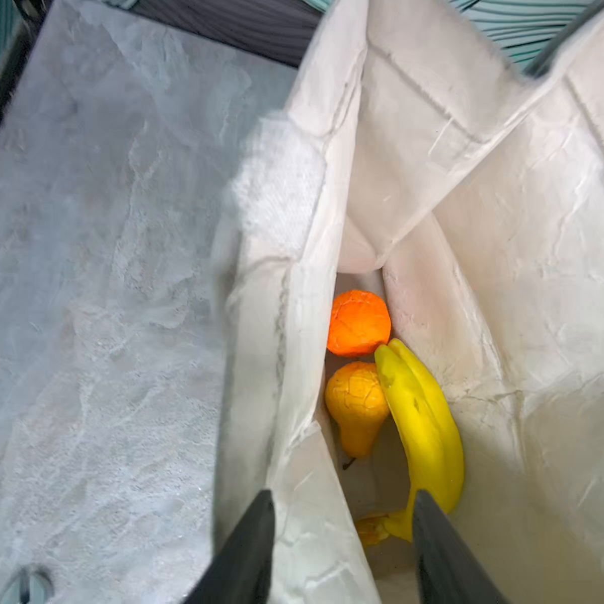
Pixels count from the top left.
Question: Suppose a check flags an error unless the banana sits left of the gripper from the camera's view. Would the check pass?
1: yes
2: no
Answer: 2

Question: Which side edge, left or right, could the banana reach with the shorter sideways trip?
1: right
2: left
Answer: 1

